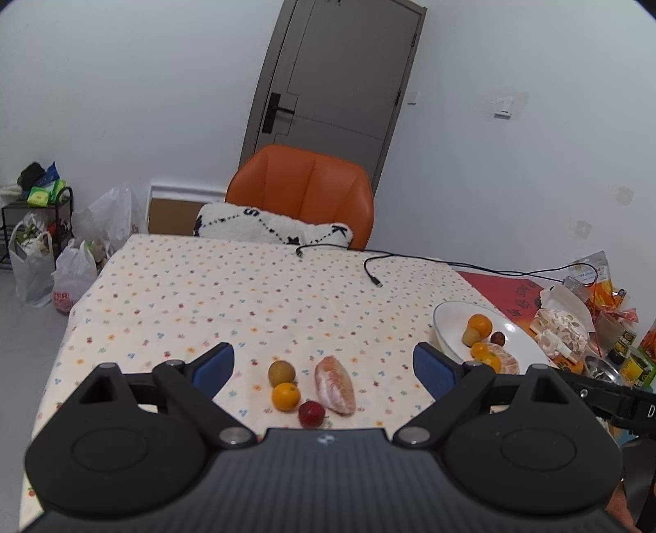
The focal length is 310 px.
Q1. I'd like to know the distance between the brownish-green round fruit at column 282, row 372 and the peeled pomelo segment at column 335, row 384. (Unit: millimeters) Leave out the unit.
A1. 50

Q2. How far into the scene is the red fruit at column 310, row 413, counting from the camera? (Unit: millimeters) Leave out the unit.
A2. 233

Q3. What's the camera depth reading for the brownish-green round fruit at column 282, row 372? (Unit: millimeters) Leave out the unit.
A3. 267

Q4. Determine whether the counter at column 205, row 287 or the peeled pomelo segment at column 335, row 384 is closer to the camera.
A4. peeled pomelo segment

